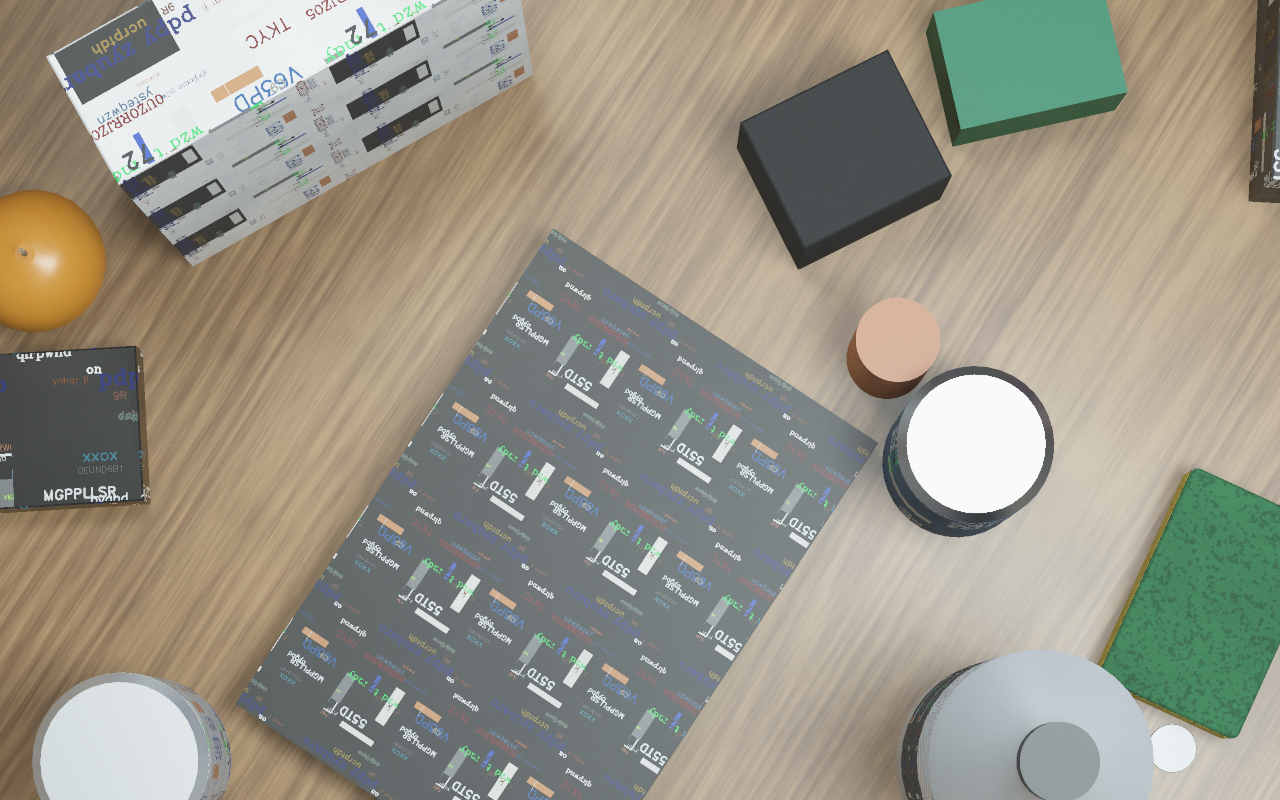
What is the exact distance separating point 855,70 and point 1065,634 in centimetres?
27.1

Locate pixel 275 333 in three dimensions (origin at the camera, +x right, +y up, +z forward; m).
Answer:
(-0.162, 0.030, 1.993)

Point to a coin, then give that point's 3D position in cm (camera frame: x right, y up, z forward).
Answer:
(1173, 748), at (23.6, -15.4, 197.6)

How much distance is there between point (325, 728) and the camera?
1946 millimetres

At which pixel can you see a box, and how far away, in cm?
(842, 159), 191.6 cm

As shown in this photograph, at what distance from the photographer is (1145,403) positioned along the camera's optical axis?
6.530ft

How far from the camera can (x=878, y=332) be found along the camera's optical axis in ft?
6.246

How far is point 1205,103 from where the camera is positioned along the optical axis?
200.1 centimetres

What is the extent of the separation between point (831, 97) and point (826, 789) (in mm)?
307

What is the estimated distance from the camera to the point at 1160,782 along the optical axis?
77.82 inches

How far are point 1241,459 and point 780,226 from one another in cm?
23.0

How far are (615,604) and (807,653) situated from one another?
0.093m

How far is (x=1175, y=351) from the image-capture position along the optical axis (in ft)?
6.536

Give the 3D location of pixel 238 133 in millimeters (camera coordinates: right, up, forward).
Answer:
(-157, 104, 1749)

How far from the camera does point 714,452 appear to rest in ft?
6.417

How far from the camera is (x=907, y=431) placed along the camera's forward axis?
6.126 ft
